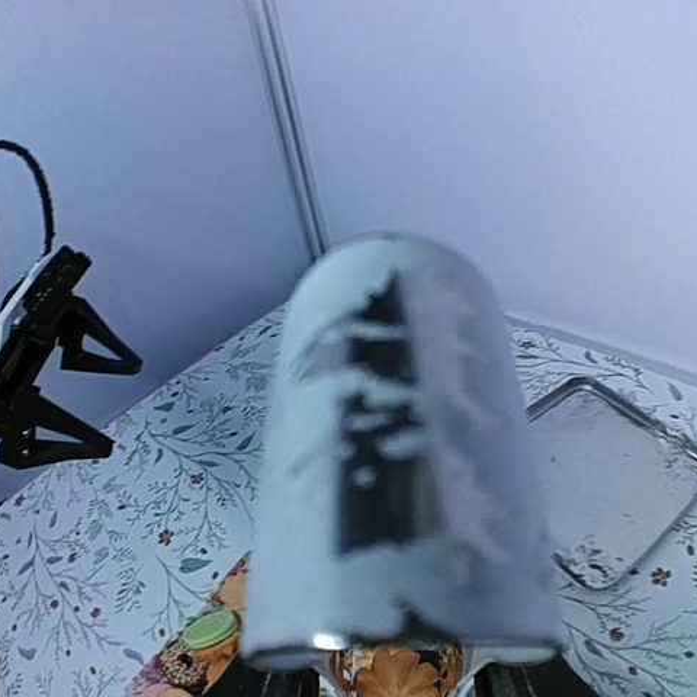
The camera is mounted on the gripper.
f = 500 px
In this wrist-camera shot, is the tray located at (625, 475) to the right or the left of the metal tin located at (402, 533)?

Right

Looking at the photo, should the gripper move up or down to increase its distance from the metal tin located at (402, 533)?

Down

Is the metal tin located at (402, 533) closer to the camera than the tray located at (625, 475)? Answer closer if so, farther if not.

Closer

